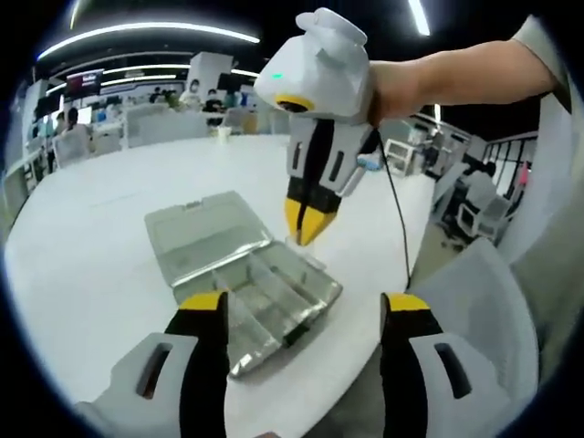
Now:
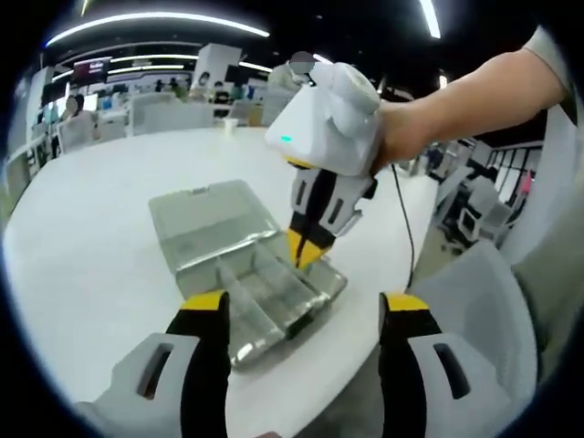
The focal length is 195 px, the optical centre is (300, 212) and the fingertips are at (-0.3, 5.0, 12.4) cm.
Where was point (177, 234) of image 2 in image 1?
[173, 249]
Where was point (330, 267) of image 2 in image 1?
[325, 275]
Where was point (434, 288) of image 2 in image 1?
[434, 290]
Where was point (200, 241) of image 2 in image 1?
[195, 255]
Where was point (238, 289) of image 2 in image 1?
[234, 300]
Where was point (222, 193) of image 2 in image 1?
[215, 206]
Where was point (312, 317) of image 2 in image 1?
[308, 326]
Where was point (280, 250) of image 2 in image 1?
[275, 259]
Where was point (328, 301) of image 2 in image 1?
[324, 309]
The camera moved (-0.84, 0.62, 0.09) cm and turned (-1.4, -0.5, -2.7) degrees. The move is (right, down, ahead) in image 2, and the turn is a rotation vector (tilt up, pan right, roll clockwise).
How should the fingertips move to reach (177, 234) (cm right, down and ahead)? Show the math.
In image 1: (173, 249)
Lens distortion: too large to triangulate
Depth ≈ 20.9 cm
Right of the camera ≈ -15.5 cm
Down from the camera ≈ 2.9 cm
Offset = (right, down, depth) − fingertips = (-15.5, 2.9, 20.9) − (-0.3, 5.0, 12.4) = (-15.2, -2.1, 8.5) cm
Between the fingers? no
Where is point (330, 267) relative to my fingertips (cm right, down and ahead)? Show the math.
In image 1: (325, 275)
Lens distortion: small
With the camera's turn undone = (325, 275) rotated by (1.4, 0.5, 2.7) degrees = (324, 271)
Disparity in x = 324 − 330 = -6 px, too small to triangulate
Depth ≈ 23.4 cm
Right of the camera ≈ 3.8 cm
Down from the camera ≈ 6.9 cm
Offset = (right, down, depth) − fingertips = (3.8, 6.9, 23.4) − (-0.3, 5.0, 12.4) = (4.1, 1.9, 11.0) cm
Between the fingers? no
